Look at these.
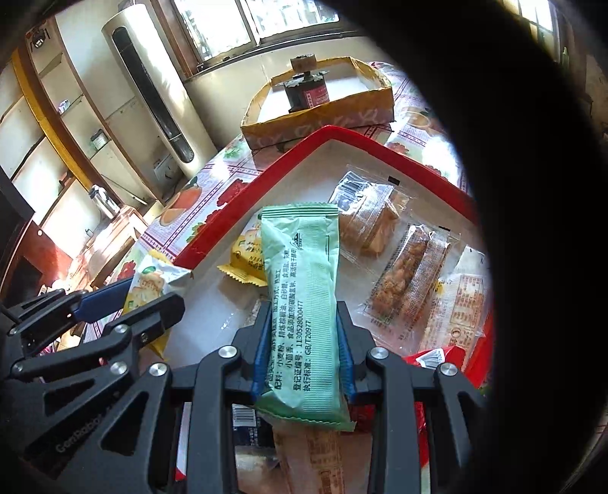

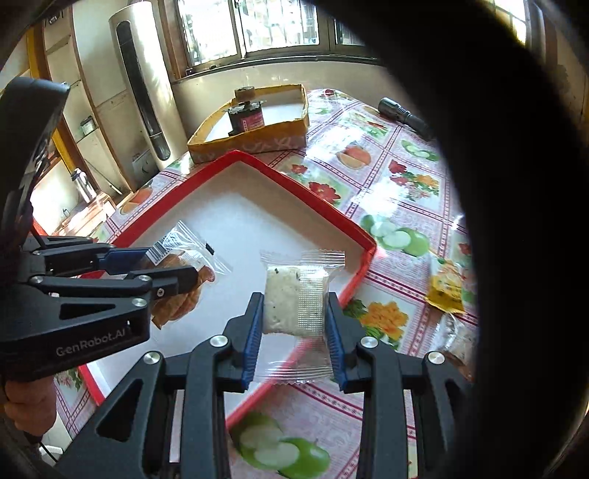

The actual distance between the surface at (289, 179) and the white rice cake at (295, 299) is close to six inches.
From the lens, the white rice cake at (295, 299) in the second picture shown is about four inches away.
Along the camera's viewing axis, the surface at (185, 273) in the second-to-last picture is five inches out.
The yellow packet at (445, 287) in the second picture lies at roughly seven inches from the camera.
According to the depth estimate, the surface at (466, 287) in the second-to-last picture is four inches from the camera.
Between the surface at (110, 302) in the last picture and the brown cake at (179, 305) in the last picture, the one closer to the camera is the surface at (110, 302) in the last picture.
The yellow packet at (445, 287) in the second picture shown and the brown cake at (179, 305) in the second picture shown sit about nine inches from each other.
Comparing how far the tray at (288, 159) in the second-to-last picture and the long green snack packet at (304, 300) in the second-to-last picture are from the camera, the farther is the tray.
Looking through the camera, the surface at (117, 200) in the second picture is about fifty-nine inches away.
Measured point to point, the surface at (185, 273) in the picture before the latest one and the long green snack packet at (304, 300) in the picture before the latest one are three inches apart.
